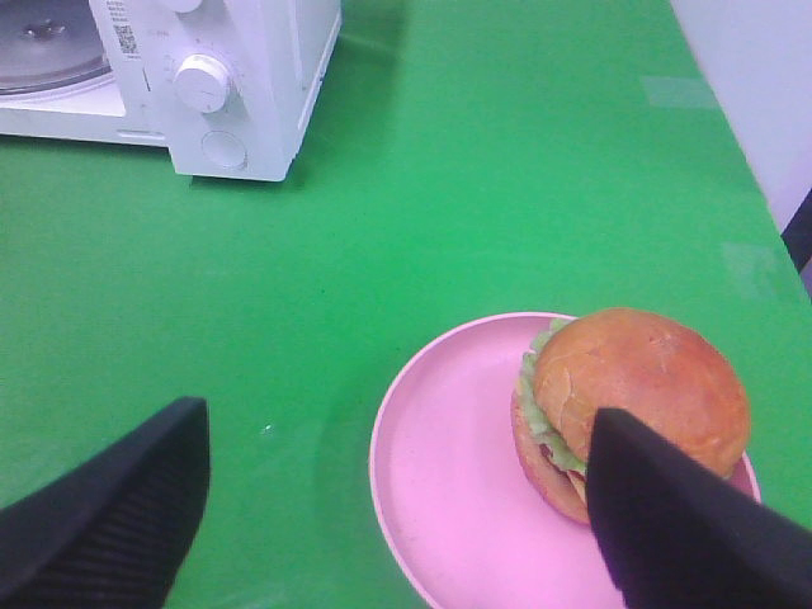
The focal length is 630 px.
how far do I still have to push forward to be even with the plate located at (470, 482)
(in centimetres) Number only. 20.4
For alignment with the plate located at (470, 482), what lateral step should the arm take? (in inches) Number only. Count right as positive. 1.6
